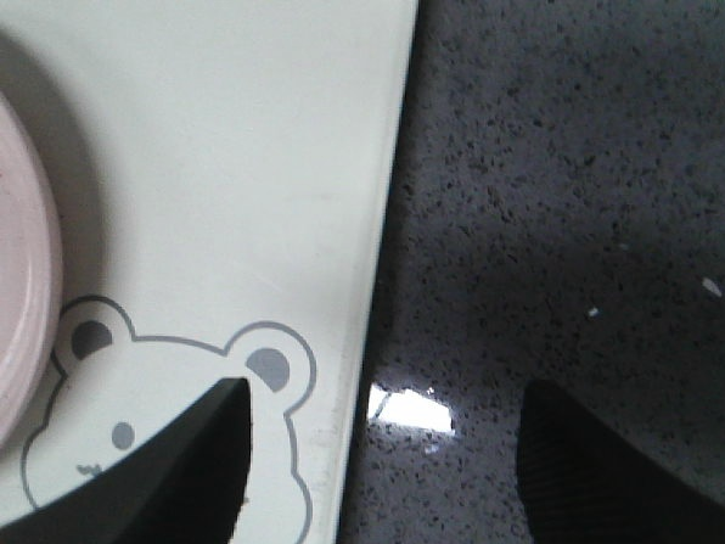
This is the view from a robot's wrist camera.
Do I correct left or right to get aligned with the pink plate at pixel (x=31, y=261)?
Left
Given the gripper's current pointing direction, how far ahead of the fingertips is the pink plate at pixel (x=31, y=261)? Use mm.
115 millimeters
